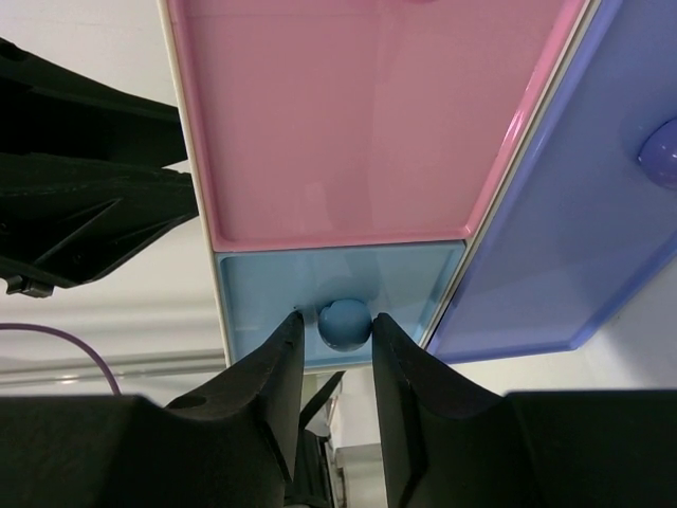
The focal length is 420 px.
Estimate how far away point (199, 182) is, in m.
0.09
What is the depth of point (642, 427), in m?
0.03
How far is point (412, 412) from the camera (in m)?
0.07
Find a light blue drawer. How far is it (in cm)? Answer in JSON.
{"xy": [400, 280], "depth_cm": 13.5}
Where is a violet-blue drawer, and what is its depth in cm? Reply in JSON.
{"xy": [582, 230], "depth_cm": 12.8}
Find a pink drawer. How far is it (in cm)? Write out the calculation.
Position in the image: (353, 122)
Opposite edges: (188, 125), (525, 125)
Span in the image = 525 − 188 = 337 px
Actual span ≈ 7.4 cm
Distance = focal length × actual span ÷ span in the image = 420 × 7.4 ÷ 337 = 9.2 cm
